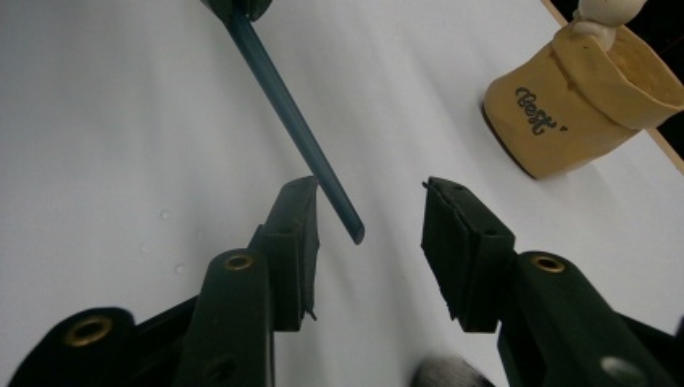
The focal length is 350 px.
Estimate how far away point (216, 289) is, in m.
0.061
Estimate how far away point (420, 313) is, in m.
0.153
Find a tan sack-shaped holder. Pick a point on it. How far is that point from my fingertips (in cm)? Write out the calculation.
Where the fingertips would meet: at (369, 214), depth ≈ 11.2 cm
Tan sack-shaped holder: at (576, 100), depth ≈ 19.4 cm
Ahead = object depth - fingertip depth = 19.4 - 11.2 = 8.2 cm
Right of the fingertips ≈ 12.2 cm
Down from the fingertips ≈ -5.8 cm
Distance = √(ahead² + right² + down²) = √(8.2² + 12.2² + (-5.8)²) = 15.8 cm
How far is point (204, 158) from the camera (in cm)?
15.2
